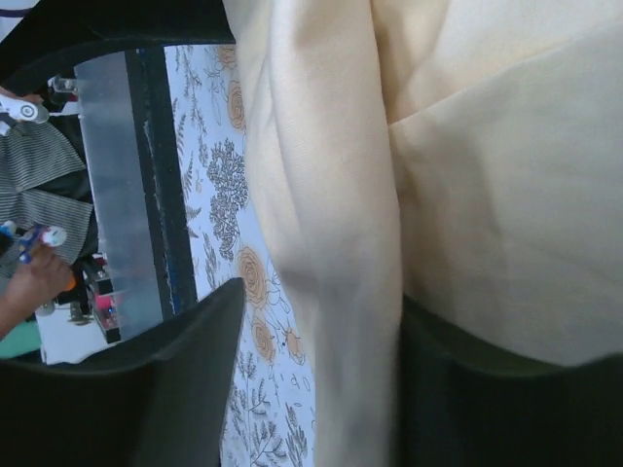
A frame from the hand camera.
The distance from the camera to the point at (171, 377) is 85 millimetres.
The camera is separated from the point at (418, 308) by 108 millimetres.
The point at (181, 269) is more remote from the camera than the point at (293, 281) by 204 millimetres.
